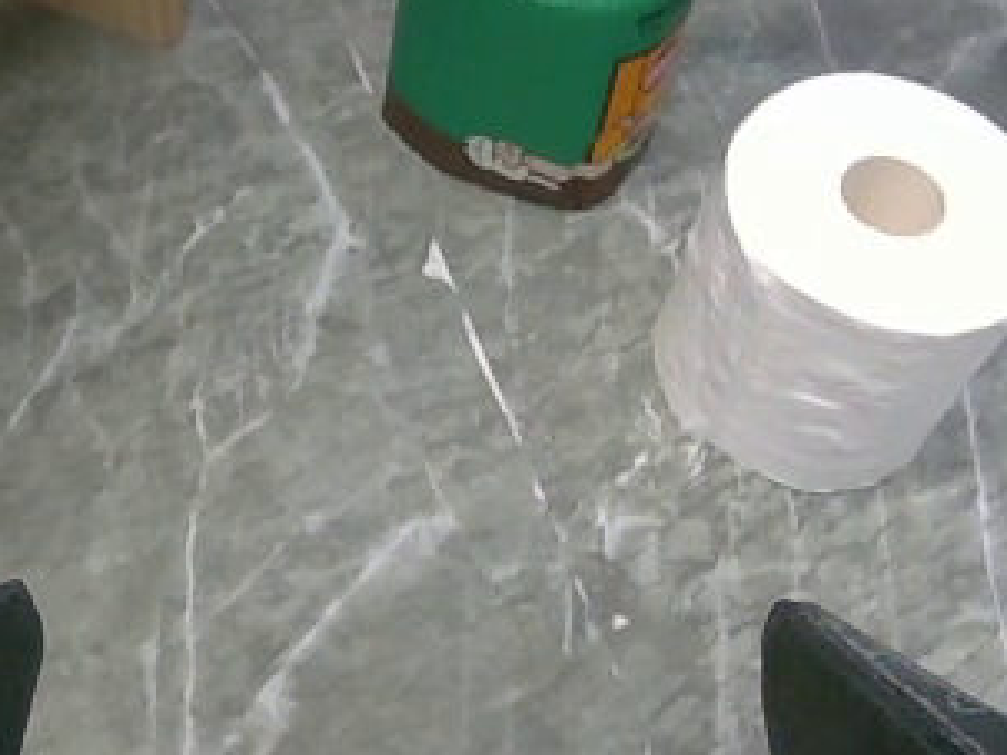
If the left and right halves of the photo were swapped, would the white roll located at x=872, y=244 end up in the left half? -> yes
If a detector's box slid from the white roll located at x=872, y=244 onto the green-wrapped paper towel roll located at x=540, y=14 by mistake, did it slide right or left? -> left
